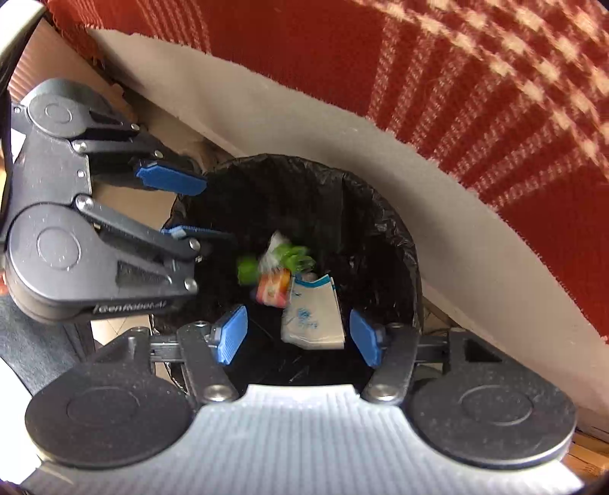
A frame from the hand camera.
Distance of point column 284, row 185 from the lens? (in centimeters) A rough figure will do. Its depth is about 30 cm.
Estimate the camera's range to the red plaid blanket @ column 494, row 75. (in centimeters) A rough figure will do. It's roughly 6 cm from the lens.
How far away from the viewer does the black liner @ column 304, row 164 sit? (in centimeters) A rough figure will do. About 27 cm from the camera.
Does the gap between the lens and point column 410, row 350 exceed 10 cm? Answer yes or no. No.
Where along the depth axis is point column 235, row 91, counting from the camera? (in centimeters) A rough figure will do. About 34 cm.
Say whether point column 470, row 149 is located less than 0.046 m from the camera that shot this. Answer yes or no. No.
